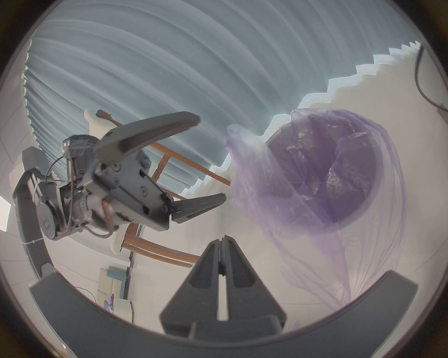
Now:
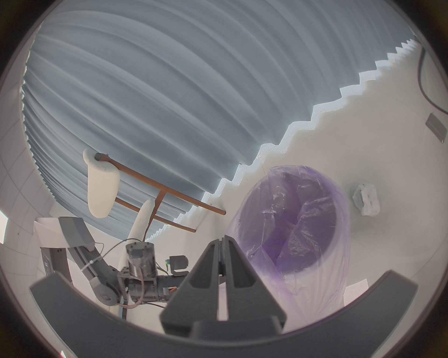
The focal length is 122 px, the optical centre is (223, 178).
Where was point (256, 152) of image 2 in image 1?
[268, 122]
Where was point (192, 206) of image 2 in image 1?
[197, 180]
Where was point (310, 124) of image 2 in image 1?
[326, 96]
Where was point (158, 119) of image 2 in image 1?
[166, 82]
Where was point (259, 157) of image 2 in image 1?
[271, 127]
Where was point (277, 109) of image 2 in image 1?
[292, 78]
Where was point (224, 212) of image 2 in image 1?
[229, 183]
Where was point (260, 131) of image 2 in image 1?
[273, 99]
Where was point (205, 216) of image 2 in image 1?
[211, 189]
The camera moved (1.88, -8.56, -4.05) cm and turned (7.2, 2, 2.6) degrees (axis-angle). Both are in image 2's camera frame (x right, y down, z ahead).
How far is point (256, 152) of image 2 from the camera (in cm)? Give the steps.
Match in image 1: (268, 122)
Lens distortion: too large to triangulate
Estimated depth ≈ 69.4 cm
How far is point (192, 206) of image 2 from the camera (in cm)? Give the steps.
Match in image 1: (197, 180)
Lens distortion: small
Without the rotation = (197, 180) rotated by (-7.2, -2, -2.6) degrees = (193, 197)
Shift in y = 197 - 206 = -9 px, too small to triangulate
Estimated depth ≈ 107.5 cm
